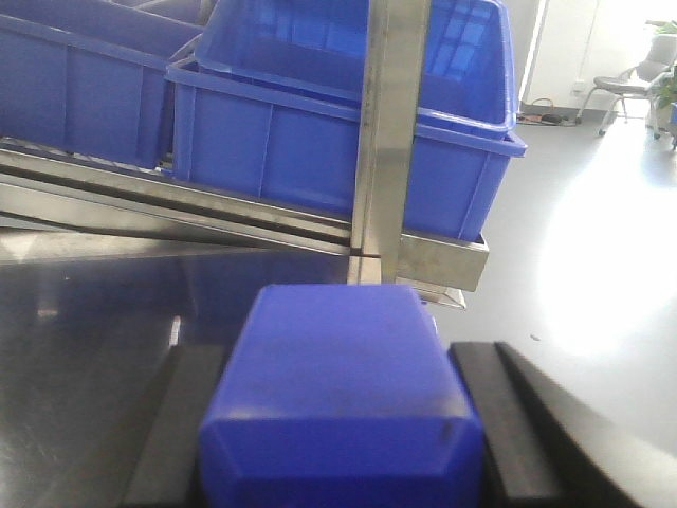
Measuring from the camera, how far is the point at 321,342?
97 millimetres

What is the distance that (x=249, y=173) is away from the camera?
0.73 m

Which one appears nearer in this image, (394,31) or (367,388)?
(367,388)

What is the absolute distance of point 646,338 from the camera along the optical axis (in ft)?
6.41

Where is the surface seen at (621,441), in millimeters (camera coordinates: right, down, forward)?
(41, 29, 76)

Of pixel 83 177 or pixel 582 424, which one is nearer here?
pixel 582 424

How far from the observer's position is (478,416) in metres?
0.09

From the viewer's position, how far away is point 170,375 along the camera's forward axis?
0.320 ft

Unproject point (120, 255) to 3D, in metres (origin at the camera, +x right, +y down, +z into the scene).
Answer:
(-0.268, 0.022, 0.649)

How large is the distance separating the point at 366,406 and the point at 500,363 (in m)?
0.04

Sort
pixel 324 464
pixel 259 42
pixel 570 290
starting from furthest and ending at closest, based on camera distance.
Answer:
1. pixel 570 290
2. pixel 259 42
3. pixel 324 464

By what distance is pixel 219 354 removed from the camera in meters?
0.10

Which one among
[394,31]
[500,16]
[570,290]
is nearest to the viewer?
[394,31]

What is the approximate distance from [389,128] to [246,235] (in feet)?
0.78

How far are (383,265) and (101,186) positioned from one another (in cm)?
40.1

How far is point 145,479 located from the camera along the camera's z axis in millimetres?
74

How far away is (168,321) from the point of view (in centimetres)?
53.5

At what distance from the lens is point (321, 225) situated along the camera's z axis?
73.4 cm

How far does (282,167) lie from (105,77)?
0.875 ft

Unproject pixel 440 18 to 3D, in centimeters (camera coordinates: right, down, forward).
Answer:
(17.9, -38.2, 92.2)

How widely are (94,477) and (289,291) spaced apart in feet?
0.18

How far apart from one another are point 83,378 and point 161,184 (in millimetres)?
330

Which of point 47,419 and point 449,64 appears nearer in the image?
point 47,419
